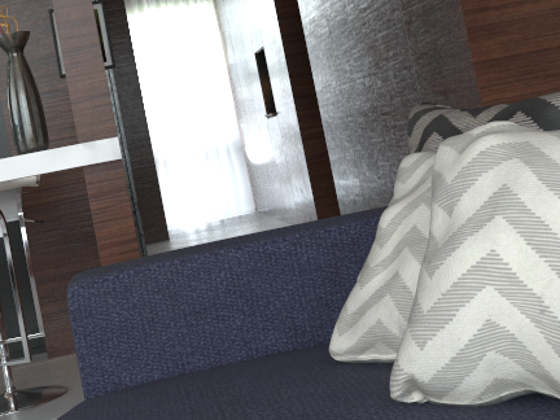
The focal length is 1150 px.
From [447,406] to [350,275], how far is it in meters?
0.66

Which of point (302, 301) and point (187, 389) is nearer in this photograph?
point (187, 389)

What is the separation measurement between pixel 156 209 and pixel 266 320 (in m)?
7.22

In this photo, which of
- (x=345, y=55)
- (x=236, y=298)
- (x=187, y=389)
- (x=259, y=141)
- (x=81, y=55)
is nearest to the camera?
(x=187, y=389)

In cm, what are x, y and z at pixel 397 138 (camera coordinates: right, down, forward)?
(48, -30, 479)

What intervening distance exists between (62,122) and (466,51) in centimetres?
164

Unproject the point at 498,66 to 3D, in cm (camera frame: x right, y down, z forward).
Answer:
(69, -45, 364)

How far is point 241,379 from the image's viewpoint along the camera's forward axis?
1.81m

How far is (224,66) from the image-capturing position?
416 inches

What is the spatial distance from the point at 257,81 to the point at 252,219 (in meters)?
1.48

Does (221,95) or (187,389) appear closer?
(187,389)

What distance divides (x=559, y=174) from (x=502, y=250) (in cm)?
12

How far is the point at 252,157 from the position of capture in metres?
10.1

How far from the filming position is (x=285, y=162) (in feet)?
26.6

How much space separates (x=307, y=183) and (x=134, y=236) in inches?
168

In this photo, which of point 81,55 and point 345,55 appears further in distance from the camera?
point 345,55

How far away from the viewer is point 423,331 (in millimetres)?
1467

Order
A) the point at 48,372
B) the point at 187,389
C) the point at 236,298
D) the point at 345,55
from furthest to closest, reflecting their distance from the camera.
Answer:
the point at 345,55 > the point at 48,372 > the point at 236,298 > the point at 187,389

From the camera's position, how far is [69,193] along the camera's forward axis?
4447mm

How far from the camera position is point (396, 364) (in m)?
1.49

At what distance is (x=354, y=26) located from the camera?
5.12 meters

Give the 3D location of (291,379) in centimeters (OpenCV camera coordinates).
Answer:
(1, 25, 174)

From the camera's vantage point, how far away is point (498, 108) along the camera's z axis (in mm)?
1962
